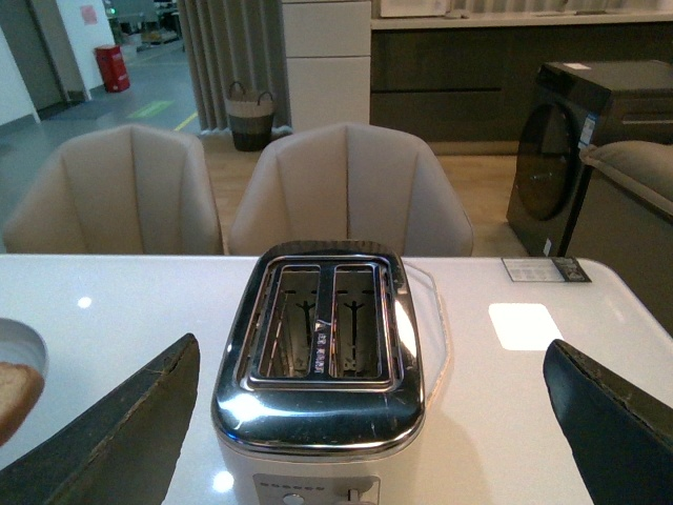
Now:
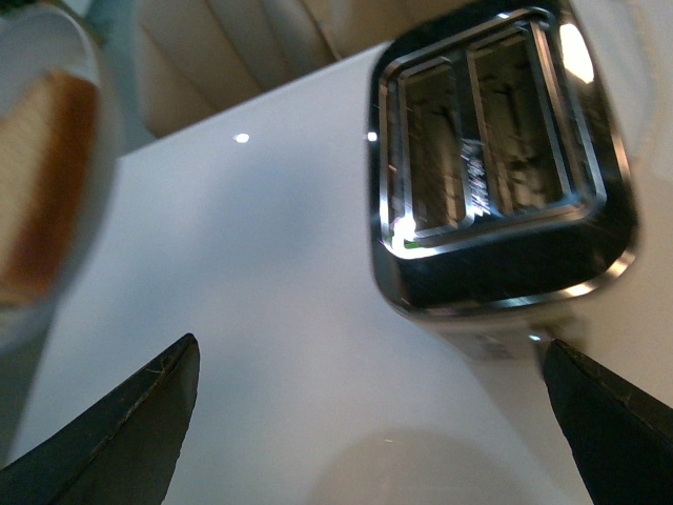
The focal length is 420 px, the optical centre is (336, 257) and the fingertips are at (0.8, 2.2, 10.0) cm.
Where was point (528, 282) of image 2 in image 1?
[339, 432]
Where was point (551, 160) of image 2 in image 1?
[374, 354]
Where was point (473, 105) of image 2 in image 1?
[331, 300]
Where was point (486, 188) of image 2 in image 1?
[325, 355]
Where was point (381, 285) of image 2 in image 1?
[218, 410]
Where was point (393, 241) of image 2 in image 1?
[240, 377]
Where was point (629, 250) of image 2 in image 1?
[415, 428]
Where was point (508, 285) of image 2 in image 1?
[323, 432]
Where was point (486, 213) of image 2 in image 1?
[320, 371]
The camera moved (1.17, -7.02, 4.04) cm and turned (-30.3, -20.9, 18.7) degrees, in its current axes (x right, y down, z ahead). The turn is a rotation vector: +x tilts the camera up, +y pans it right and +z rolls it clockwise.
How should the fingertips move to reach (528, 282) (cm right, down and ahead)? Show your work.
Match in image 1: (339, 432)
Lens distortion: small
With the camera's turn undone = (339, 432) rotated by (30.3, 20.9, -18.7) degrees = (517, 170)
Parallax in y = 170 - 282 = -112 px
Pixels from centre = 170 - 257 = -87 px
Depth = (focal length × move down - pixels from centre × move ahead) / parallax = (420 × (-7.02) - (-87) × 4.04) / (-112) = (-2948.4 - (-351.48)) / (-112) = -2596.92 / (-112) = 23.2 cm
Right of the camera = (x - centre x) × depth / focal length = (528 - 336) × 23.2 / 420 = 10.6 cm
Down from the camera = (y - centre y) × depth / focal length = (282 - 257) × 23.2 / 420 = 1.4 cm
From the fingertips = (right, down, depth) - fingertips = (10.6, 1.4, 23.2) - (0.8, 2.2, 10.0) = (9.8, -0.8, 13.2) cm
Between the fingers? no
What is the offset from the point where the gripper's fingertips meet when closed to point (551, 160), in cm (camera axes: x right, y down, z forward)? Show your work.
Match in image 1: (374, 354)
Lens distortion: small
With the camera's turn undone = (374, 354) rotated by (30.3, 20.9, -18.7) degrees = (541, 76)
Parallax in y = 76 - 160 = -84 px
Pixels from centre = 76 - 257 = -181 px
Depth = (focal length × move down - pixels from centre × move ahead) / parallax = (420 × (-7.02) - (-181) × 4.04) / (-84) = (-2948.4 - (-731.24)) / (-84) = -2217.16 / (-84) = 26.4 cm
Right of the camera = (x - centre x) × depth / focal length = (551 - 336) × 26.4 / 420 = 13.5 cm
Down from the camera = (y - centre y) × depth / focal length = (160 - 257) × 26.4 / 420 = -6.1 cm
From the fingertips = (right, down, depth) - fingertips = (13.5, -6.1, 26.4) - (0.8, 2.2, 10.0) = (12.7, -8.3, 16.4) cm
Between the fingers? no
